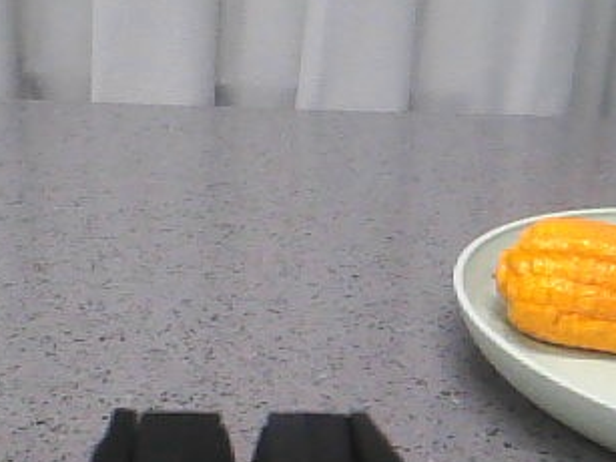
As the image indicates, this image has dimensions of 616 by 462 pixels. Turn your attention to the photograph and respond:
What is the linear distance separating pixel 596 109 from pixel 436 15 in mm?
137

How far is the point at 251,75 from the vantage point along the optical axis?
0.72 m

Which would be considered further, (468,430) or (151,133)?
(151,133)

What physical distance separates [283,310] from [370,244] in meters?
0.09

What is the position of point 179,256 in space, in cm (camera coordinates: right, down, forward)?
(-5.7, 1.1, 43.1)

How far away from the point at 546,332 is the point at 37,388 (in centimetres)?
17.4

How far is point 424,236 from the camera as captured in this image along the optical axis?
468mm

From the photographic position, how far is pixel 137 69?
2.293 feet

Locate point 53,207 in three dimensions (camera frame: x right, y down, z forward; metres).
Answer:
(-0.127, -0.012, 0.484)

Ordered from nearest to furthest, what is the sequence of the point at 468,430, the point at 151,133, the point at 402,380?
the point at 468,430
the point at 402,380
the point at 151,133

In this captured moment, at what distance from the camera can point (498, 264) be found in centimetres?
38.6

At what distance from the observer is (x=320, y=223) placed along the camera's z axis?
47.8 centimetres

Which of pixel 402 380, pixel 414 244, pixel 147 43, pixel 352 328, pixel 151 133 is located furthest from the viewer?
pixel 147 43

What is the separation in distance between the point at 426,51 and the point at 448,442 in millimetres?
464

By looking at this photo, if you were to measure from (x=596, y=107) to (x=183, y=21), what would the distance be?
1.000 feet

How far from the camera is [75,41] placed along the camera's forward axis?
0.70 meters

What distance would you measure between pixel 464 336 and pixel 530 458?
0.266ft

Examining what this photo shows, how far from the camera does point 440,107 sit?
2.388 feet

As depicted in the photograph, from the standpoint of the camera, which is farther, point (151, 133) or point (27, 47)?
point (27, 47)

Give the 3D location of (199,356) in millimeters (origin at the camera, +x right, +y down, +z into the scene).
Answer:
(-38, 44, 342)

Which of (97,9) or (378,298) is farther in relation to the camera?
(97,9)

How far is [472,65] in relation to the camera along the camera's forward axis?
0.72m

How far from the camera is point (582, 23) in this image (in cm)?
71.2
